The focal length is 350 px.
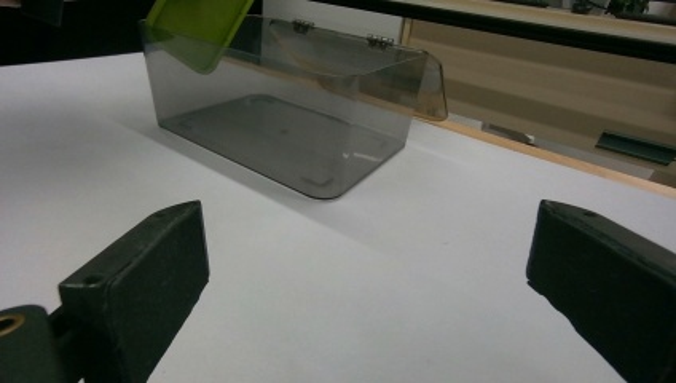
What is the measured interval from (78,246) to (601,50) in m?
1.14

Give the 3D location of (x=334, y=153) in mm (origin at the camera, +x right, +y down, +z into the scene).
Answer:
(-3, -27, 254)

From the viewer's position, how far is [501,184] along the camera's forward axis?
330 mm

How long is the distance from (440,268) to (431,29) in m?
1.37

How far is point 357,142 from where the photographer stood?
0.874 feet

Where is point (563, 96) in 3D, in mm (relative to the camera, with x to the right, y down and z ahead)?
(803, -336, 1223)

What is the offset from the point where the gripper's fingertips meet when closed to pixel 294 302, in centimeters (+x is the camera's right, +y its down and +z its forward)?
(-3.3, 5.5, 7.8)

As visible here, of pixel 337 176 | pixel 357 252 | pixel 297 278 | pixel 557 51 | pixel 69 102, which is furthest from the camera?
pixel 557 51

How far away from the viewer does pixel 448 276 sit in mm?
219

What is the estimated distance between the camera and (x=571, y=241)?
0.08m

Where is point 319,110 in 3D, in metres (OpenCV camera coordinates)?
(-0.012, -0.054, 0.236)

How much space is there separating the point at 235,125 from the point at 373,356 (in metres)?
0.21

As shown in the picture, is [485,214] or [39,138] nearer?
[485,214]

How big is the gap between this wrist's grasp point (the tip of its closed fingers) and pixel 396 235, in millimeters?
143

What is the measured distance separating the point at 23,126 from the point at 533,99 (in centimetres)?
143.3

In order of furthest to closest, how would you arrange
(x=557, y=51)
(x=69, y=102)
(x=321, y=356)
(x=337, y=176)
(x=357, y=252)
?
(x=557, y=51)
(x=69, y=102)
(x=337, y=176)
(x=357, y=252)
(x=321, y=356)

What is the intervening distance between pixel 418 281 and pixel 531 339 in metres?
0.07

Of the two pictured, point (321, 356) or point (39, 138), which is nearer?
point (321, 356)

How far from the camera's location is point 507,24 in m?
0.96

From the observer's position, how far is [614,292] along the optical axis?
6.9cm

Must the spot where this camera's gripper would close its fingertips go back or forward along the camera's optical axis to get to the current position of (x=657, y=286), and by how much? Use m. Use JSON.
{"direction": "back", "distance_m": 0.051}

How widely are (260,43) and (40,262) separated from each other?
1.105ft

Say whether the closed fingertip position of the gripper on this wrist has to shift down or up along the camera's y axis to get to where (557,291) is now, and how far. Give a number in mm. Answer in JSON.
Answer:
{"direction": "down", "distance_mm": 18}

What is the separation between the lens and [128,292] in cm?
6.2

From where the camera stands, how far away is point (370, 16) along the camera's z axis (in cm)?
145.4

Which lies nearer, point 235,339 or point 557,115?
point 235,339

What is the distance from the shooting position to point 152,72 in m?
0.32
